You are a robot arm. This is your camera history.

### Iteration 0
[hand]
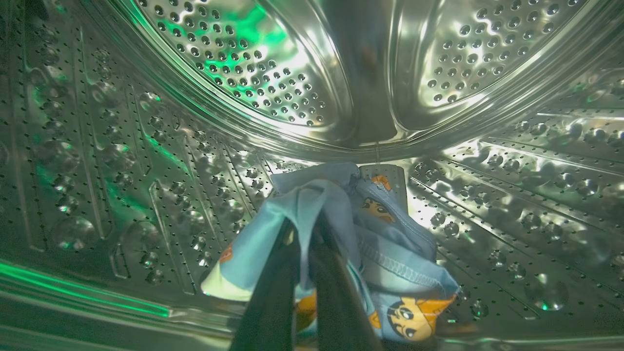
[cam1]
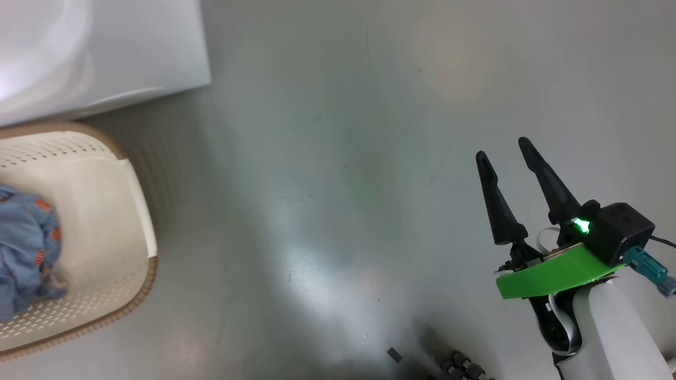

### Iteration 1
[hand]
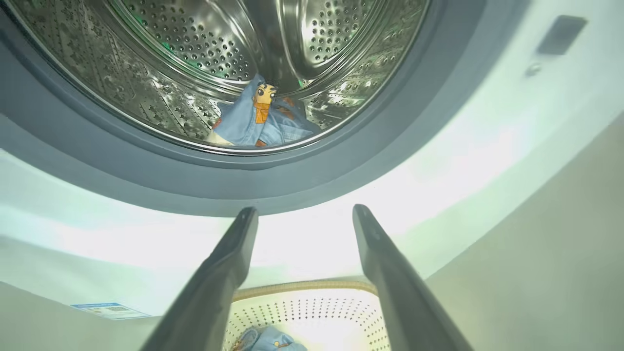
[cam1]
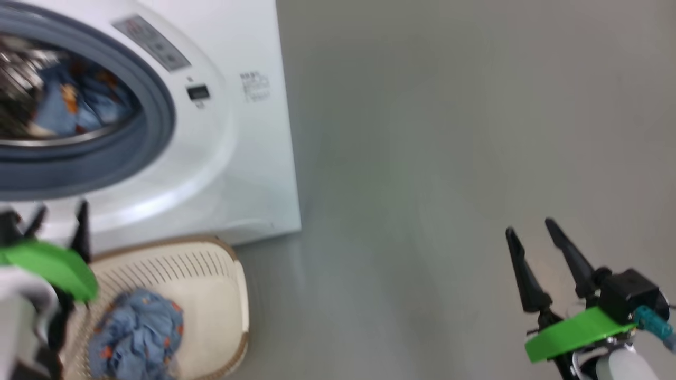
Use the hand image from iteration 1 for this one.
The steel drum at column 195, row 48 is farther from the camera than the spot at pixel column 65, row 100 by 26.8 centimeters.
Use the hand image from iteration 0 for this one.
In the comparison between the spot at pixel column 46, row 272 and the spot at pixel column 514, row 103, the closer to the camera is the spot at pixel column 46, row 272.
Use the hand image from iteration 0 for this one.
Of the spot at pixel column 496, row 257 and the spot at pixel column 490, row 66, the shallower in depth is the spot at pixel column 496, row 257.
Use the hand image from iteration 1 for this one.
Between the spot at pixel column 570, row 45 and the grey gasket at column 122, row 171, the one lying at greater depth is the grey gasket at column 122, row 171.
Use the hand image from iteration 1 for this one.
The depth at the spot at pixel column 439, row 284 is 42.7 centimeters.
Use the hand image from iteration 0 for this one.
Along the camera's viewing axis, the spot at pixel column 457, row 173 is 28.2 centimeters out.
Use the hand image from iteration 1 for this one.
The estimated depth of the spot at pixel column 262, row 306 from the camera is 36.0 centimeters.
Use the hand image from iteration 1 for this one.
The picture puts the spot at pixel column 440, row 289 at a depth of 42.3 centimeters.
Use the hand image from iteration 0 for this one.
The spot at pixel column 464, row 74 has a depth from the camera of 26.1 centimeters.
